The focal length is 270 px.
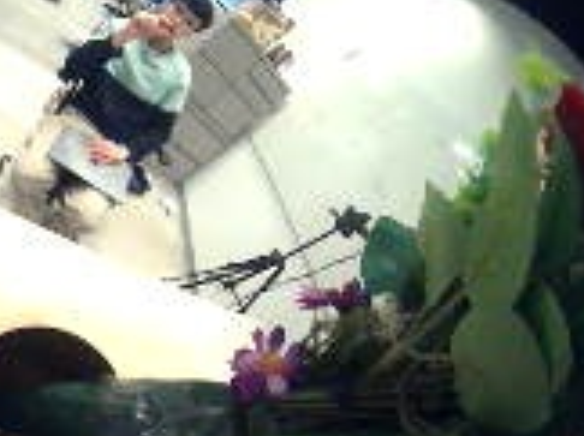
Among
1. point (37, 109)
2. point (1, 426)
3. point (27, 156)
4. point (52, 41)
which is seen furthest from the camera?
point (52, 41)

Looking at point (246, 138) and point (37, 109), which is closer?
point (37, 109)

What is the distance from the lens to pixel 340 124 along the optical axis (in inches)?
75.77

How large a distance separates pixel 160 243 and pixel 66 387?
6.149 feet

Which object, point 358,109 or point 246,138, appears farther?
point 246,138

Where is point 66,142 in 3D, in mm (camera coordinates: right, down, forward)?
(-681, -272, 636)

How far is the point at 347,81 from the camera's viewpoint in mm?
2099

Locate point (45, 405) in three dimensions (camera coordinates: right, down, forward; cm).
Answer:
(-12.5, 11.2, 8.5)

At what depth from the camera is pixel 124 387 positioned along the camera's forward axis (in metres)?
0.099

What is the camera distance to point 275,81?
2.114m

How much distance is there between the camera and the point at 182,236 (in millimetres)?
2094

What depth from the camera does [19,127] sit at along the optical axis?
1000 mm

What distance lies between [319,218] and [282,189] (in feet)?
1.170

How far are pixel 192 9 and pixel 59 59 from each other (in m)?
2.243

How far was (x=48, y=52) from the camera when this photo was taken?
63.57 inches

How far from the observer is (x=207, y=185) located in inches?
89.02

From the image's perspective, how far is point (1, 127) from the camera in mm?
862

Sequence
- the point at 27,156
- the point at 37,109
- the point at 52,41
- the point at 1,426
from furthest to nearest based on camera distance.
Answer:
the point at 52,41 > the point at 37,109 > the point at 27,156 > the point at 1,426

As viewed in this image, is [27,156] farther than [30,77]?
No

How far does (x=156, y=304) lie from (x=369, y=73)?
2163mm

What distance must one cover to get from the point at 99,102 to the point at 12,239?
2.715ft

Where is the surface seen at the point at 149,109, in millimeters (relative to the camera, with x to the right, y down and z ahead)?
(-524, -454, 940)

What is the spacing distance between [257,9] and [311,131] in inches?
39.31
